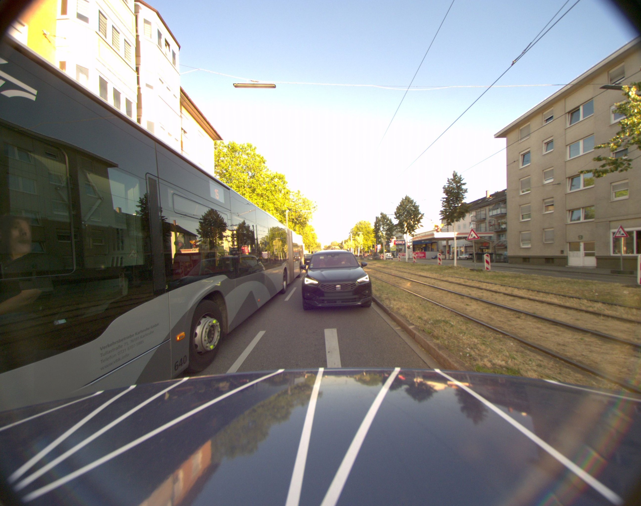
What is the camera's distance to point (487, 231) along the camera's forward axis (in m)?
43.0

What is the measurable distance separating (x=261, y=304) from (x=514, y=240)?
94.2ft

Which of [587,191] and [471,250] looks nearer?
[587,191]

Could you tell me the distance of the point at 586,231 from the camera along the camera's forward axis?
17.5 m

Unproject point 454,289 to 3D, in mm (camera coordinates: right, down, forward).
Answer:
(5549, 1413, 9395)

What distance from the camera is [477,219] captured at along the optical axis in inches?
1968

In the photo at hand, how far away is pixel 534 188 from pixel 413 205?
10.8 meters

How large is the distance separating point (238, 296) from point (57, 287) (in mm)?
2663

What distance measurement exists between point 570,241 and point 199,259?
2705cm

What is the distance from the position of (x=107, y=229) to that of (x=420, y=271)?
61.9 feet

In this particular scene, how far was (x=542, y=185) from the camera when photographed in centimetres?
2075

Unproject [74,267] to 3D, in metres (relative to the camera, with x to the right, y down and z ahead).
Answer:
(-1.93, 0.09, 1.76)

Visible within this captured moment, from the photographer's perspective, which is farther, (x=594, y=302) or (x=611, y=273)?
(x=611, y=273)

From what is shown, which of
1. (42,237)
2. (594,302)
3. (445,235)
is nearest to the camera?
(42,237)

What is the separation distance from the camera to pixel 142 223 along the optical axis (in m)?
2.06

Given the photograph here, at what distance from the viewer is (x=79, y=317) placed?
1802mm

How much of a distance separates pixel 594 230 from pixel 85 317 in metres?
27.2

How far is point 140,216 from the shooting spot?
2.08 metres

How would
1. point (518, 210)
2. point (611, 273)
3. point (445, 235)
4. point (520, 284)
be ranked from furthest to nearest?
point (445, 235)
point (518, 210)
point (611, 273)
point (520, 284)

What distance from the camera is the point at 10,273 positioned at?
4.71 ft

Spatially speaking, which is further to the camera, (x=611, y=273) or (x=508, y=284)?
(x=611, y=273)

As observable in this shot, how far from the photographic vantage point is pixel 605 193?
53.2ft

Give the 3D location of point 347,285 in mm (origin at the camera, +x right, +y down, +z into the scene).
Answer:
(642, 737, 5587)
